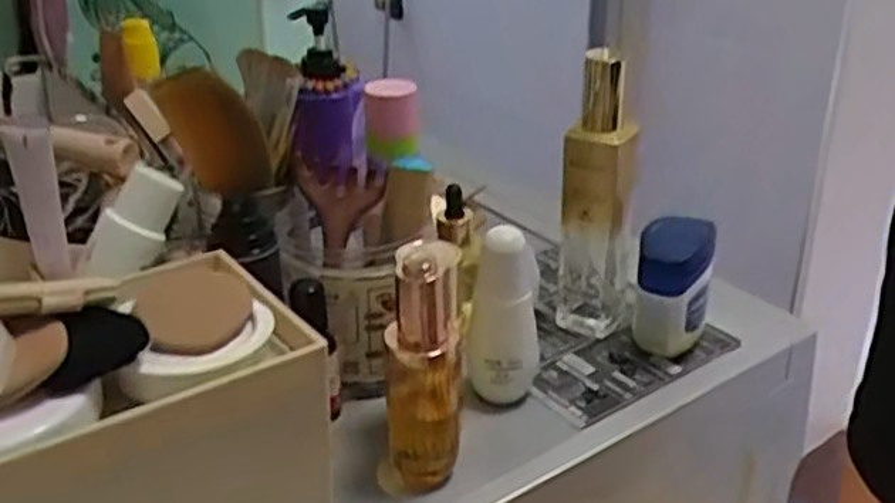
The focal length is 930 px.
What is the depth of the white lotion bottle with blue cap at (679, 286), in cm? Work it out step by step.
Edge pixels: (680, 216), (666, 357)
Real span ≈ 9.2 cm
Span in pixels = sqrt((680 - 666)^2 + (357 - 216)^2) = 142 px
Depth = focal length * real span / span in pixels = 930 * 9.2 / 142 = 60.3 cm
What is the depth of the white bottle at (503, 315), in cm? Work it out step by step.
Edge pixels: (501, 224), (503, 405)
Real span ≈ 10.6 cm
Span in pixels = sqrt((503 - 501)^2 + (405 - 224)^2) = 181 px
Depth = focal length * real span / span in pixels = 930 * 10.6 / 181 = 54.5 cm
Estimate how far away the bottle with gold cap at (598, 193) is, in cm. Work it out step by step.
Edge pixels: (607, 47), (589, 337)
Real span ≈ 19.1 cm
Span in pixels = sqrt((607 - 589)^2 + (337 - 47)^2) = 291 px
Depth = focal length * real span / span in pixels = 930 * 19.1 / 291 = 61.0 cm
